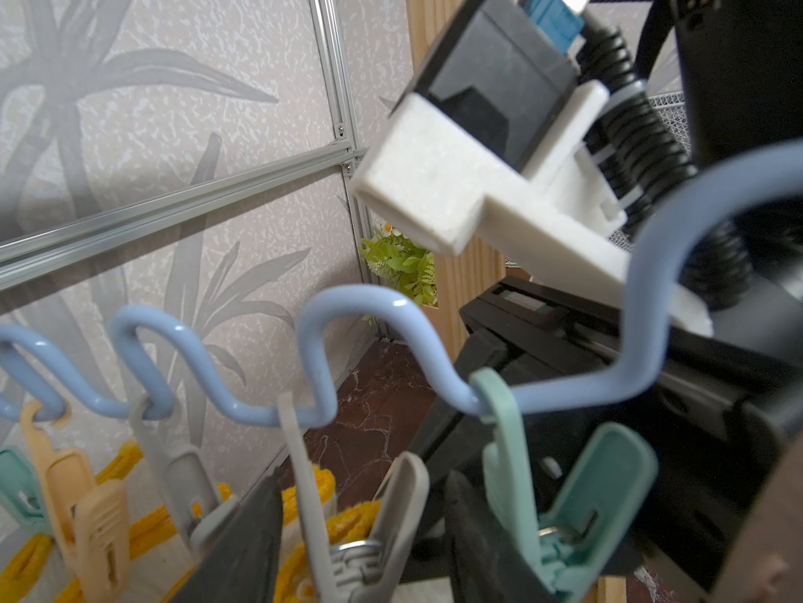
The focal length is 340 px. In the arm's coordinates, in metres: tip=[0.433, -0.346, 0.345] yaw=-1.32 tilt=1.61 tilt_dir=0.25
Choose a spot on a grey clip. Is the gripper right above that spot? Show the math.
Grey clip: pixel (352, 547)
Where the gripper would land: (363, 491)
Gap right in the image: about -0.006 m
Gap up in the image: about -0.006 m
Image right, in the arm's axes = (cos(yaw), sin(yaw)) = (cos(-1.32), sin(-1.32)) = (0.248, -0.969)
Image up, in the arm's axes = (-sin(yaw), cos(yaw)) = (0.969, 0.248)
Move = gap right * image right + gap up * image up = -0.006 * (0.248, -0.969) + (-0.006) * (0.969, 0.248) = (-0.007, 0.004) m
Target = tip + move = (0.433, -0.346) + (-0.007, 0.004) = (0.426, -0.342) m
Distance to move = sqrt((-0.007)^2 + 0.004^2) = 0.008 m
Lined up (within 0.02 m)? 0.008 < 0.02, so yes
